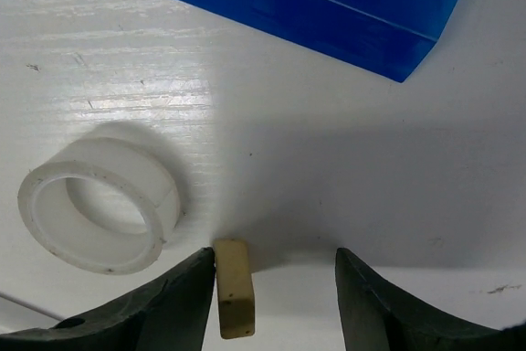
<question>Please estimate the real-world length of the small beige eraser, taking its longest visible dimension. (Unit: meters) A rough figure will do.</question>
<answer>0.04 meters</answer>
